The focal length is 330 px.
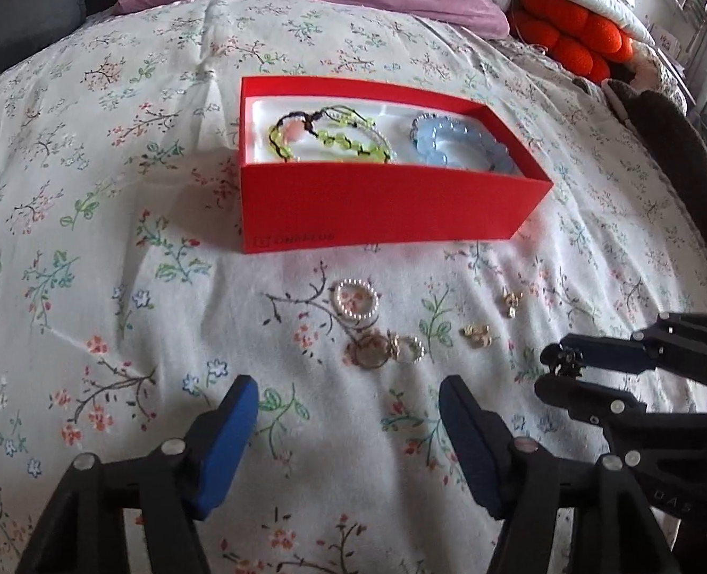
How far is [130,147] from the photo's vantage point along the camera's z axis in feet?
0.575

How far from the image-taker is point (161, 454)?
0.066 meters

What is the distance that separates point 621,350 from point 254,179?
193 mm

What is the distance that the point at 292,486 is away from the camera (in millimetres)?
107

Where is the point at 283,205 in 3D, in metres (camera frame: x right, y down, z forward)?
(-0.031, -0.036, 0.138)

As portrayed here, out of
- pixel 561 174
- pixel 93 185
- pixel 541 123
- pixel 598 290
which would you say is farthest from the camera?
pixel 541 123

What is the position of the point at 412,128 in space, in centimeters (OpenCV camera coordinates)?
(3.7, -10.1, 18.8)

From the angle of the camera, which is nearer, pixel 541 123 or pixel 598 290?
pixel 598 290

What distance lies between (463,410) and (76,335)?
0.166m

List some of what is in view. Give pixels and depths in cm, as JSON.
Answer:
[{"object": "bed", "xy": [94, 229], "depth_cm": 13.8}, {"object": "red box", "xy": [387, 214], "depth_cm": 16.0}]

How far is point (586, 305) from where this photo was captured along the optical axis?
19.3 cm

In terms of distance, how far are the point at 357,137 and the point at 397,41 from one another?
27.5 cm

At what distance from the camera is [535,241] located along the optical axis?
21.1 centimetres

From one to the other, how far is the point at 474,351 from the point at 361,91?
0.171 m

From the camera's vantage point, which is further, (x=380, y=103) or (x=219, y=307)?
(x=380, y=103)

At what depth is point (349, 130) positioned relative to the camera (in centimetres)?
17.8

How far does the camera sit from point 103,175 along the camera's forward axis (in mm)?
159

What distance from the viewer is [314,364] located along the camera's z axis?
13.9 cm
